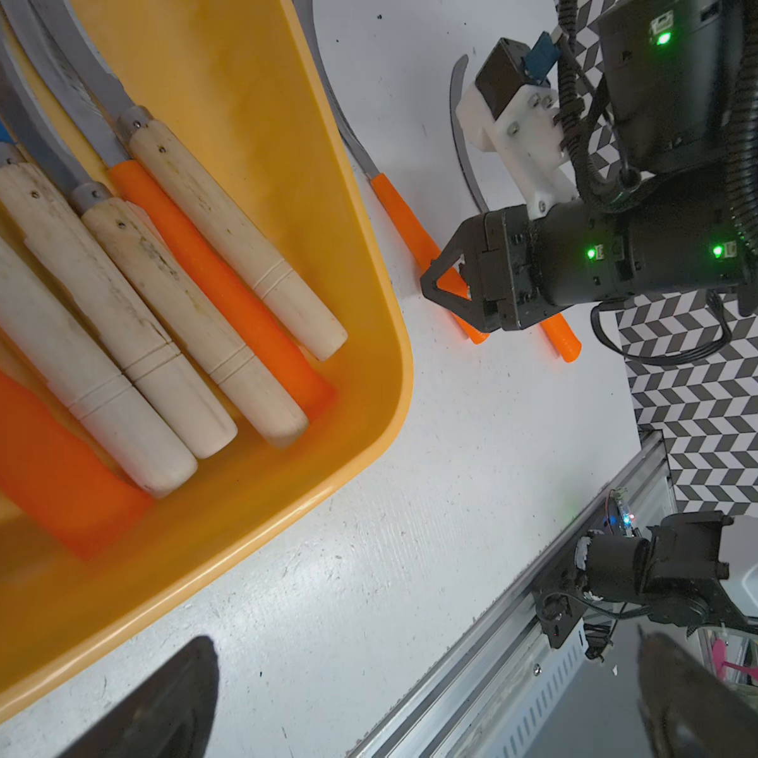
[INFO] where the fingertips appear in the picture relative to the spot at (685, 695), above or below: above
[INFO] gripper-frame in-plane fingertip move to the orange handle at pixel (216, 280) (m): 0.088 to the left / 0.042 up
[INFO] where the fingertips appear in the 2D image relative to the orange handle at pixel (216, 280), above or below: below
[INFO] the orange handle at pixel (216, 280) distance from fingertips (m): 0.178
